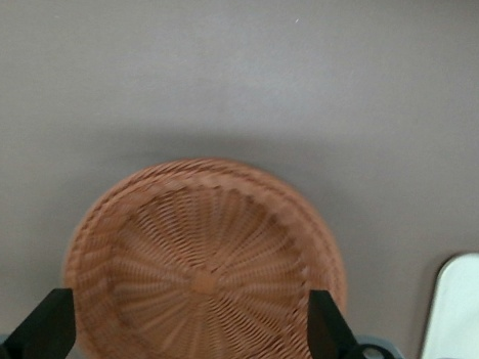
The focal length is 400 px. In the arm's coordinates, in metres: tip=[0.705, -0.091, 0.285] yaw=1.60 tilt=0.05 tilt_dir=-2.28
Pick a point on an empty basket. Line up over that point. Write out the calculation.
Empty basket: pixel (200, 255)
Where the gripper would land: (219, 185)
Offset right in the picture ≈ -0.023 m
Offset up in the picture ≈ -0.080 m
Picture right, in the arm's axes = (cos(yaw), sin(yaw)) = (cos(1.60), sin(1.60)) = (-0.029, 1.000)
Picture up, in the arm's axes = (-sin(yaw), cos(yaw)) = (-1.000, -0.029)
Move = offset right × picture right + offset up × picture up = -0.023 × (-0.029, 1.000) + (-0.080) × (-1.000, -0.029) = (0.081, -0.021) m
New position = tip + move = (0.705, -0.091) + (0.081, -0.021) = (0.786, -0.112) m
Distance to move = √(0.081² + (-0.021)²) = 0.084 m
Already lined up (within 0.02 m)? 0.084 ≥ 0.02, so no
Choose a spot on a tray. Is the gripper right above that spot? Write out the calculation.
Tray: pixel (467, 317)
Where the gripper would land: (219, 185)
Offset right in the picture ≈ 0.286 m
Offset up in the picture ≈ -0.164 m
Picture right, in the arm's axes = (cos(yaw), sin(yaw)) = (cos(1.60), sin(1.60)) = (-0.029, 1.000)
Picture up, in the arm's axes = (-sin(yaw), cos(yaw)) = (-1.000, -0.029)
Move = offset right × picture right + offset up × picture up = 0.286 × (-0.029, 1.000) + (-0.164) × (-1.000, -0.029) = (0.156, 0.291) m
New position = tip + move = (0.705, -0.091) + (0.156, 0.291) = (0.861, 0.200) m
Distance to move = √(0.156² + 0.291²) = 0.330 m
Lined up (within 0.02 m)? 0.330 ≥ 0.02, so no
